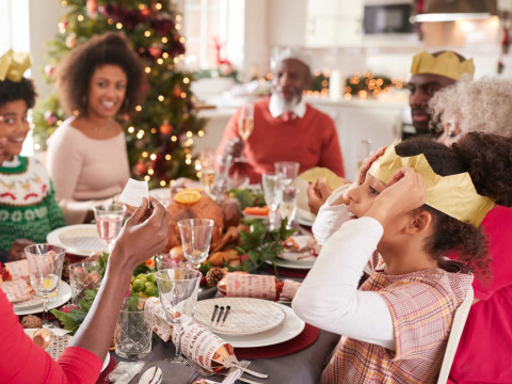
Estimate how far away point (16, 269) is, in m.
1.657
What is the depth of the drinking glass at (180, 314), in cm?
120.4
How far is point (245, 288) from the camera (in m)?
1.579
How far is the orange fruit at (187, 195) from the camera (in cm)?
196.2
